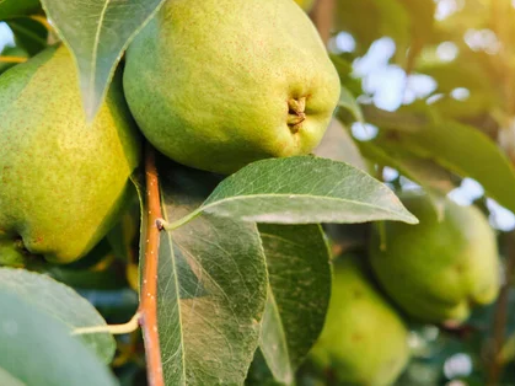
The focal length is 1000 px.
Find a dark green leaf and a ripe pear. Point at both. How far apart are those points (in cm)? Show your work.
Dark green leaf: pixel (301, 193), depth ~ 35.8 cm
Ripe pear: pixel (42, 164), depth ~ 39.1 cm
Difference across the image ~ 10.0 cm
Depth difference = 39.1 - 35.8 = 3.3 cm
Total distance = sqrt(difference across the image**2 + depth difference**2) = sqrt(10.0**2 + 3.3**2) = 10.5 cm
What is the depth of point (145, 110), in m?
0.395
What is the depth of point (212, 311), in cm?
39.7
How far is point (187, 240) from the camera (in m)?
0.406
